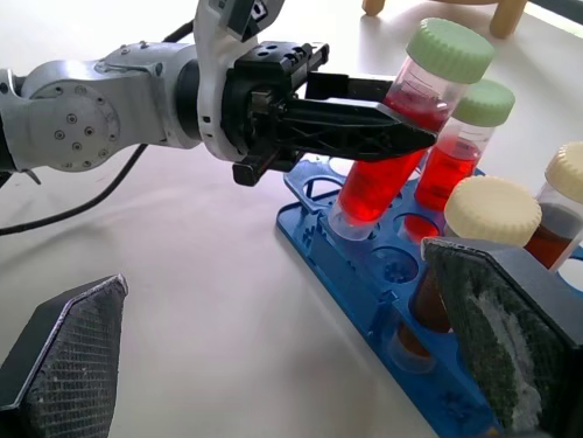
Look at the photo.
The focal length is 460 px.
* **the green screw cap seen at column 456, row 54 camera distance (inches):** 7
